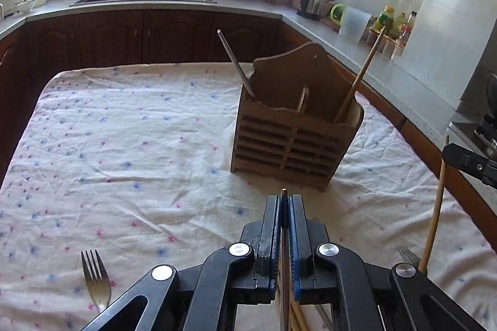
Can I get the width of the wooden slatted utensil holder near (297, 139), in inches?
5.7
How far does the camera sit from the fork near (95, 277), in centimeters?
16.8
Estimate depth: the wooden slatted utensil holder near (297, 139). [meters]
0.311
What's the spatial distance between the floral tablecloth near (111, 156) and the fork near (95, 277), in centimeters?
18.2
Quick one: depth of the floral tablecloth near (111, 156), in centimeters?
29.8
